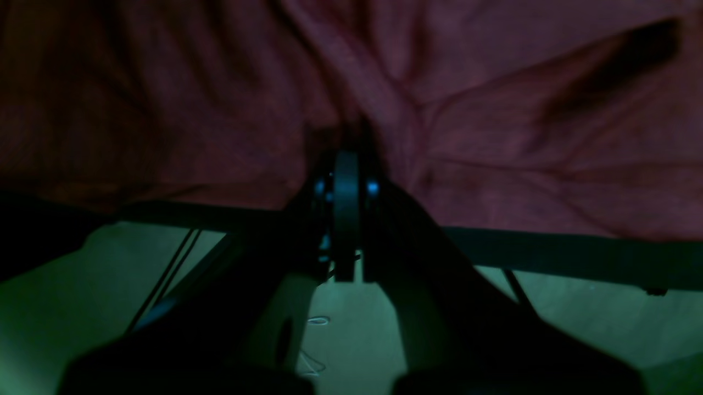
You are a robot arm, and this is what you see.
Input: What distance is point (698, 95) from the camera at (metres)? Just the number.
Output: 0.095
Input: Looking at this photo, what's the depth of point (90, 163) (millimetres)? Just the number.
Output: 130
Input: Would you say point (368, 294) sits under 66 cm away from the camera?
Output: no
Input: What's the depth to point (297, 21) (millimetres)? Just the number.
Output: 96
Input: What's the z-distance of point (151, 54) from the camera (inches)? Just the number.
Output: 4.4
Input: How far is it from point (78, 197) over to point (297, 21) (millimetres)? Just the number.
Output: 125
